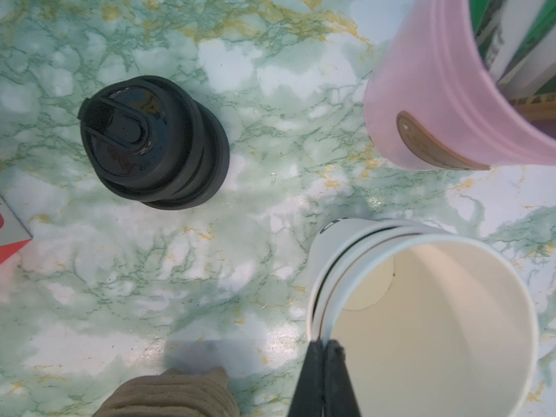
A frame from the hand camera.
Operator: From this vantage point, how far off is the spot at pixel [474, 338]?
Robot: Roughly 11.5 cm.
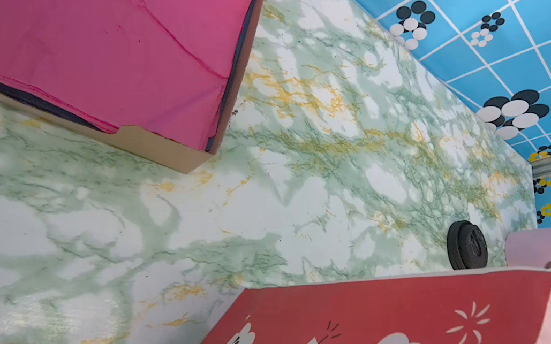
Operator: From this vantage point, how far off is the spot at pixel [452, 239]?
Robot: Roughly 52.5 cm.
